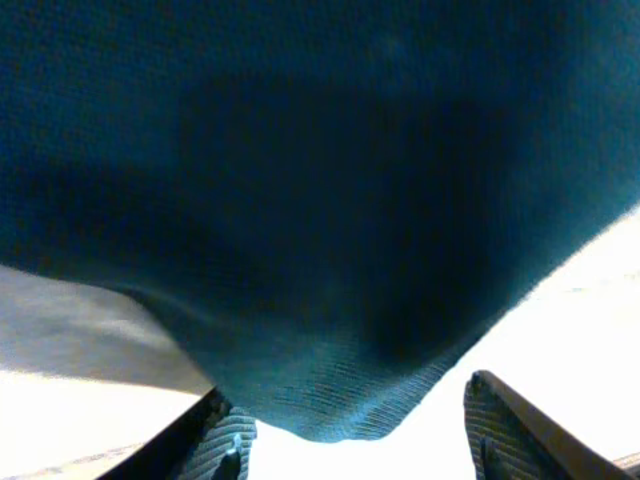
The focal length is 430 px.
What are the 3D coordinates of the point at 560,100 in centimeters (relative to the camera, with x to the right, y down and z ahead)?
(3.6, -2.1, 6.1)

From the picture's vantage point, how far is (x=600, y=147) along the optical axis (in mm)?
66

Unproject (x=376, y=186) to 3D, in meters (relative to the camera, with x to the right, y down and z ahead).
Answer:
(0.009, -0.009, 0.069)

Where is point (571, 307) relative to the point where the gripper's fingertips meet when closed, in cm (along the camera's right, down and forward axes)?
(5.1, -1.8, 0.1)

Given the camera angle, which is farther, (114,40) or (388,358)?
(388,358)

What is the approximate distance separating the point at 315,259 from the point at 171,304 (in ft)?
0.085

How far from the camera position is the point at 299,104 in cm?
6.1

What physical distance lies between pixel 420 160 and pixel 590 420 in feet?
0.392

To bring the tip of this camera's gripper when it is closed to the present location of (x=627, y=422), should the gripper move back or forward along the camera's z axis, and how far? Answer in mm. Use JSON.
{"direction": "forward", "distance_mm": 41}

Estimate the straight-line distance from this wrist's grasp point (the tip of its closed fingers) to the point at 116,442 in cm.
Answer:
5.5

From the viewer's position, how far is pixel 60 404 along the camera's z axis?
91 mm

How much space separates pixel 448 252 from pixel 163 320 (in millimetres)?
53

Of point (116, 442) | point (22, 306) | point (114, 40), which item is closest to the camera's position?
point (114, 40)

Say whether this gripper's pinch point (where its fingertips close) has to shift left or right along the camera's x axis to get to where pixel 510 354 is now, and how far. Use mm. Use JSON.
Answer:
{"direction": "right", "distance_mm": 39}

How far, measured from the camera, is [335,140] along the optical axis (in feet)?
0.210

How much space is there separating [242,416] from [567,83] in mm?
80

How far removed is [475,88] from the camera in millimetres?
60

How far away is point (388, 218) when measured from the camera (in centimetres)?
7.2

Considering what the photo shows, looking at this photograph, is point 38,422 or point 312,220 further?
point 38,422

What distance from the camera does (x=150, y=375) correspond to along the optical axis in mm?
89

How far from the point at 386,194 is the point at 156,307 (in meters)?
0.044

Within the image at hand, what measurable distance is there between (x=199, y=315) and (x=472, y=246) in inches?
1.96

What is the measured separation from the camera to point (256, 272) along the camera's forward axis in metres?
0.075

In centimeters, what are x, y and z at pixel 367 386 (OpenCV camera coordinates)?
(1.0, 3.0, 8.9)

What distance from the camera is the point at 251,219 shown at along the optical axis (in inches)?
2.77

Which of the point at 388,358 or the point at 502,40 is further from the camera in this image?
the point at 388,358

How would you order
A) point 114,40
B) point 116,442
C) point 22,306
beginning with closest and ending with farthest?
point 114,40, point 22,306, point 116,442
